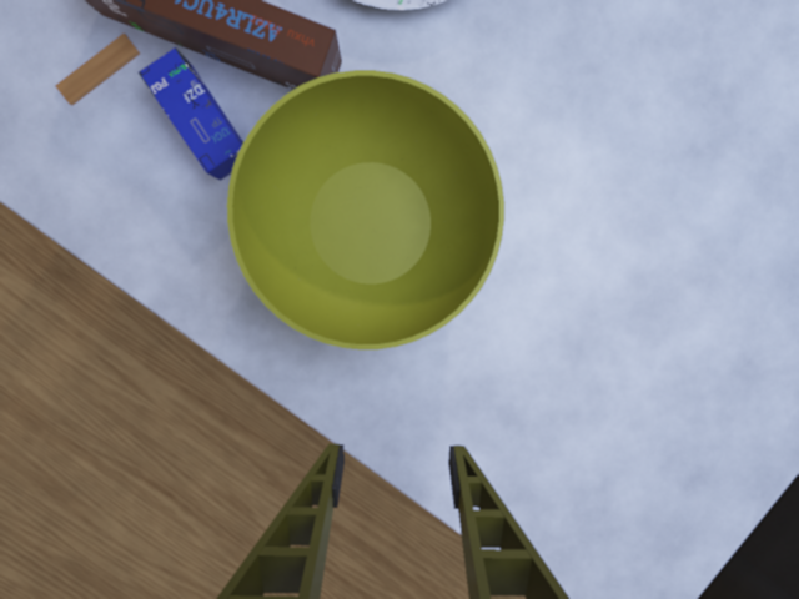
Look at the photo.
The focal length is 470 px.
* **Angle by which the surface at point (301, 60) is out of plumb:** 90 degrees
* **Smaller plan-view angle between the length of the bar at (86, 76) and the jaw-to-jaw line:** 37 degrees
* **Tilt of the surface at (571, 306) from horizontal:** 0 degrees
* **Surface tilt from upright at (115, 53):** 90 degrees
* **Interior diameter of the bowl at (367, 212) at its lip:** 6.7 inches
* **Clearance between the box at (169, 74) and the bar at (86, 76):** 1.1 inches
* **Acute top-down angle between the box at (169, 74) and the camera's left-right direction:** 57 degrees
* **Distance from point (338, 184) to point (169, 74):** 5.5 inches
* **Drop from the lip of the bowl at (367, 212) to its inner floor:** 3.0 inches
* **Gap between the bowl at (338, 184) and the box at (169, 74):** 1.0 inches
